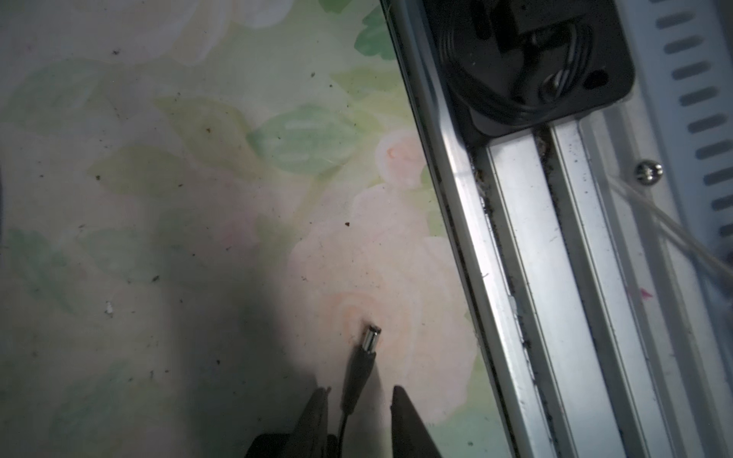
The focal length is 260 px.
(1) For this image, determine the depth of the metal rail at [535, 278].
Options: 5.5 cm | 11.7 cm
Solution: 11.7 cm
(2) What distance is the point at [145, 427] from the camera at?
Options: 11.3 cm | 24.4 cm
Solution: 11.3 cm
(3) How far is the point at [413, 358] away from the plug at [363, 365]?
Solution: 2.3 cm
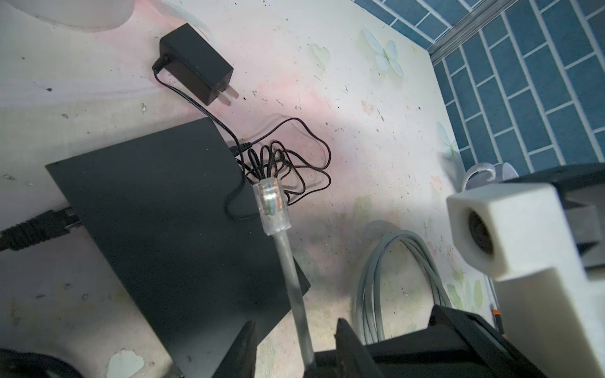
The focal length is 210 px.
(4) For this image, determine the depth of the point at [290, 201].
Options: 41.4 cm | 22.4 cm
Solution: 22.4 cm
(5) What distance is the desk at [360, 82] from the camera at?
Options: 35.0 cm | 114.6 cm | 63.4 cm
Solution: 35.0 cm
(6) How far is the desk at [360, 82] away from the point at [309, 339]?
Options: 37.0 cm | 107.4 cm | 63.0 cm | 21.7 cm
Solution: 37.0 cm
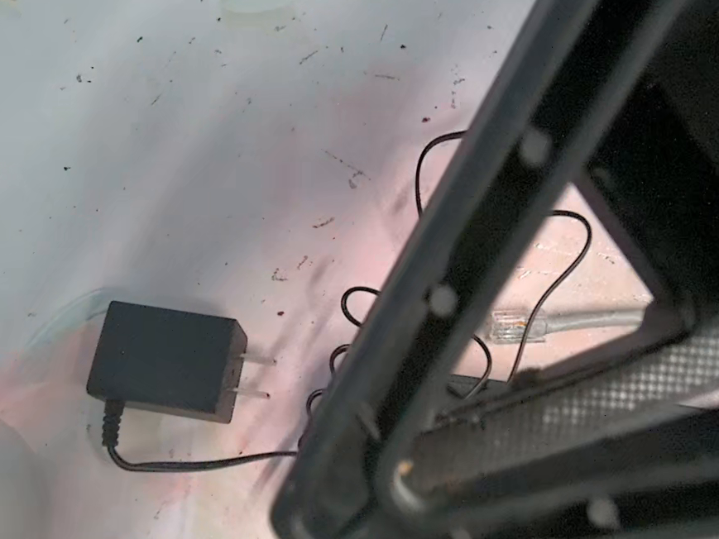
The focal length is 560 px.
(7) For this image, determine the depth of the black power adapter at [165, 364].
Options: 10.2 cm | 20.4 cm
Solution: 20.4 cm
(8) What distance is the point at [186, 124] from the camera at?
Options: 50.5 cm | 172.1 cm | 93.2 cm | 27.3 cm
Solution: 27.3 cm
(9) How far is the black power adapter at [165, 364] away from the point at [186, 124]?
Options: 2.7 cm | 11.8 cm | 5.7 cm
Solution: 11.8 cm
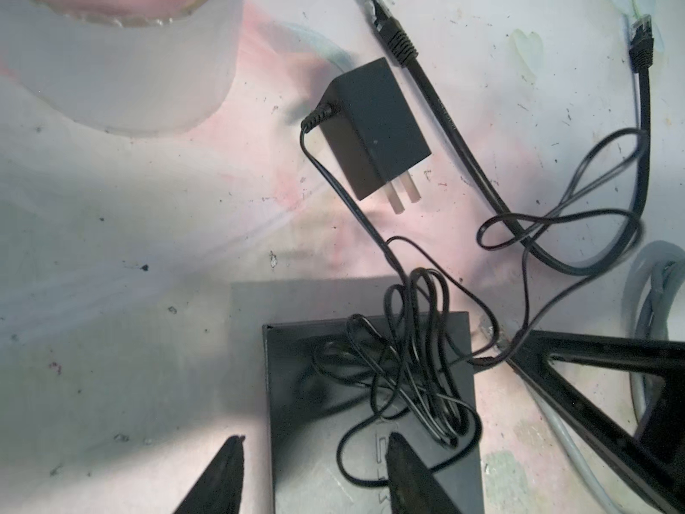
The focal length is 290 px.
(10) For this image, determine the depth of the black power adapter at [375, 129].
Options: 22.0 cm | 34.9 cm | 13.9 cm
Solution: 13.9 cm
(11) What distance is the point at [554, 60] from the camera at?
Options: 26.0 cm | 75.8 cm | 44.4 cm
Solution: 26.0 cm
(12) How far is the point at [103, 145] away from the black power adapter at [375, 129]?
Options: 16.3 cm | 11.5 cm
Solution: 11.5 cm
